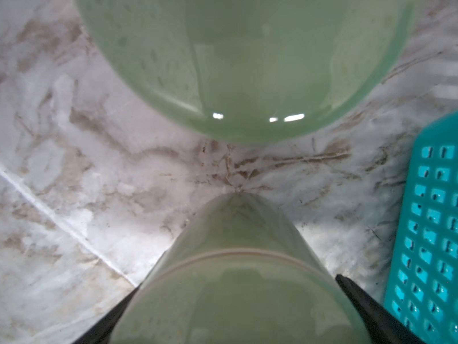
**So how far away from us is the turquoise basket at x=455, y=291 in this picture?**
8.8 centimeters

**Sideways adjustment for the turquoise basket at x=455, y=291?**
Right 9.6 centimeters

